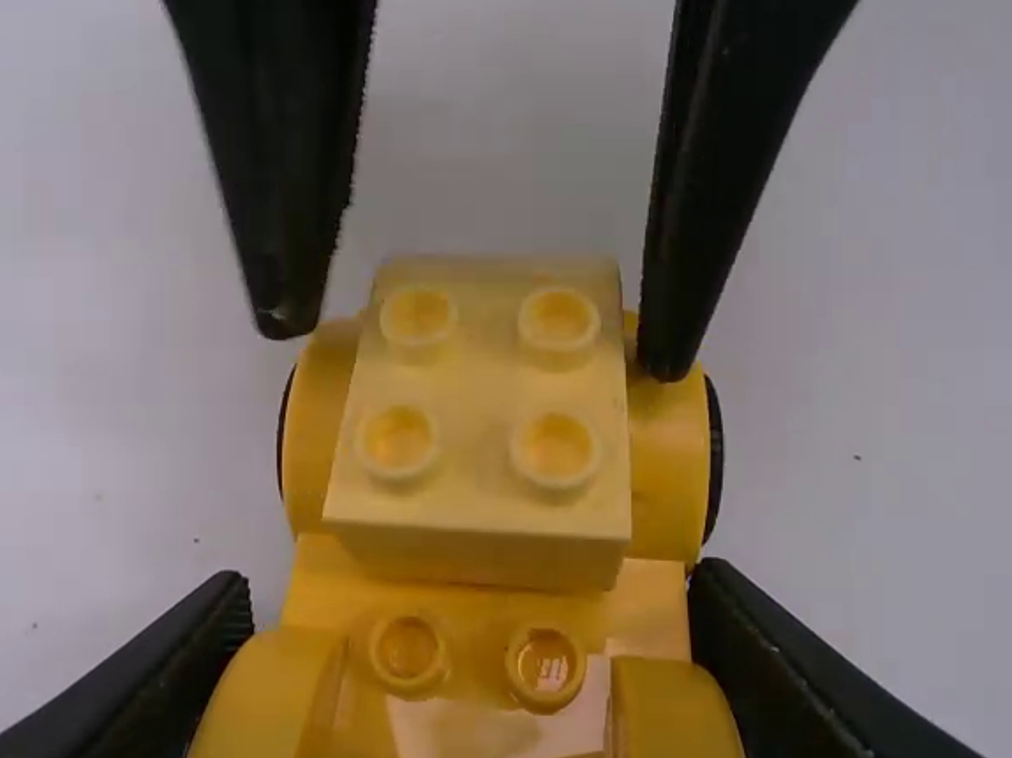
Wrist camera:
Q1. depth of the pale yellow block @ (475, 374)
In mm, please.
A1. about 80mm

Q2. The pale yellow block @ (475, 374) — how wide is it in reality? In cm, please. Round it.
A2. about 3cm

